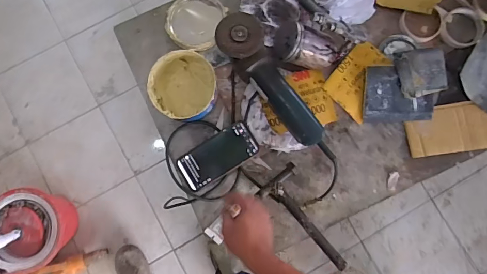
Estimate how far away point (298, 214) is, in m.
0.68
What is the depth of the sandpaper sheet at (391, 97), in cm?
73.2
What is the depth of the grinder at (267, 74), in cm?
70.0
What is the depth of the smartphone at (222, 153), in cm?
72.2
